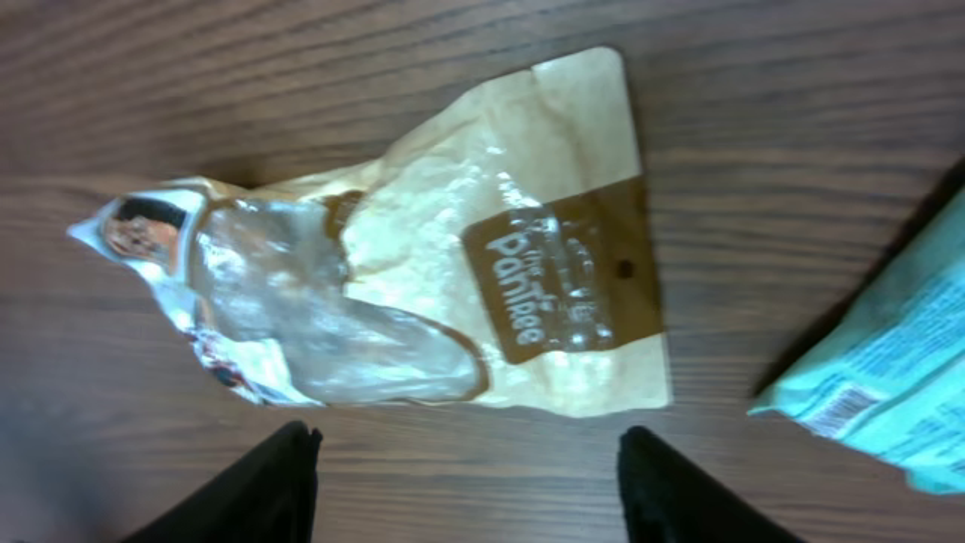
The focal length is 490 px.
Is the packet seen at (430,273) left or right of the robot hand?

Left

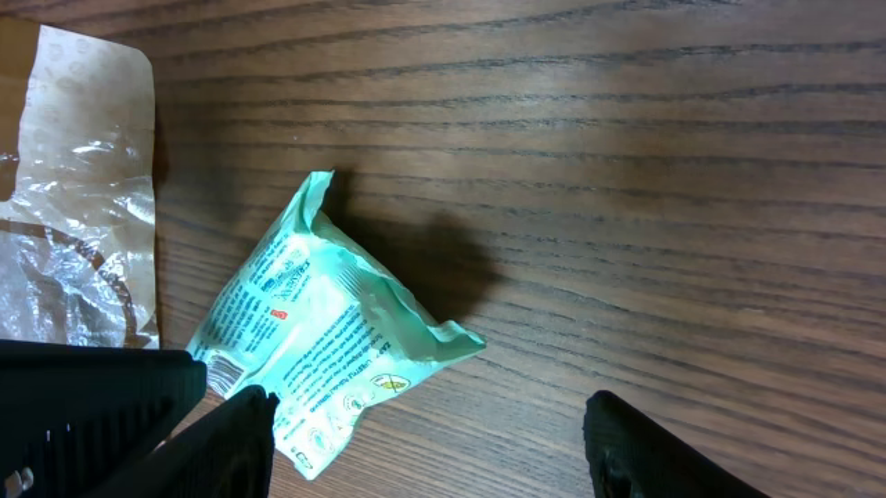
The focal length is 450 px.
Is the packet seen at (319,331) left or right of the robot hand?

Left

